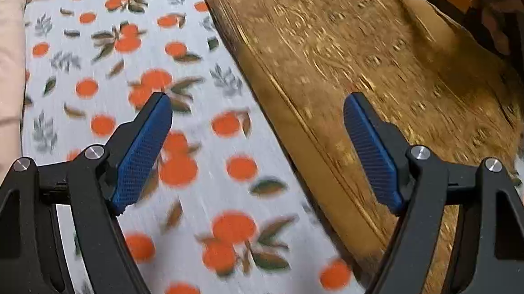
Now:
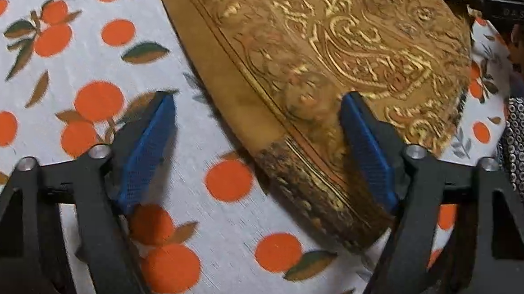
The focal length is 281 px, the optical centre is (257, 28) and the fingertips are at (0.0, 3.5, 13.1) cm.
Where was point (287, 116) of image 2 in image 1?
[383, 233]
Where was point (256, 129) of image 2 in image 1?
[362, 243]
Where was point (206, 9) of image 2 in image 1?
[328, 155]
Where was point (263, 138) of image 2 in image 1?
[366, 249]
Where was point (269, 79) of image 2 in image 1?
[374, 208]
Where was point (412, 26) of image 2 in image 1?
[465, 155]
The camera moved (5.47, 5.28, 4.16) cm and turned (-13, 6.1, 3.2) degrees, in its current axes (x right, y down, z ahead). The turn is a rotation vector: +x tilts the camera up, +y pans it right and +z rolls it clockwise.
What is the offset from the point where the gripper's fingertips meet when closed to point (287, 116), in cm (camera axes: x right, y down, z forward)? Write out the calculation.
Same point in image 1: (383, 233)
Lens distortion: too large to triangulate
Depth ≈ 11.2 cm
Right of the camera ≈ 1.2 cm
Down from the camera ≈ 3.7 cm
From the fingertips = (right, down, depth) - fingertips = (1.2, 3.7, 11.2) - (0.0, 3.5, 13.1) = (1.2, 0.2, -1.9) cm
Would the fingertips close on that exact spot? yes
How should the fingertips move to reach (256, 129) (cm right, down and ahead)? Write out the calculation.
Same point in image 1: (362, 243)
Lens distortion: too large to triangulate
Depth ≈ 11.4 cm
Right of the camera ≈ 0.0 cm
Down from the camera ≈ 4.3 cm
From the fingertips = (right, down, depth) - fingertips = (0.0, 4.3, 11.4) - (0.0, 3.5, 13.1) = (0.0, 0.8, -1.7) cm
Would the fingertips close on that exact spot? yes
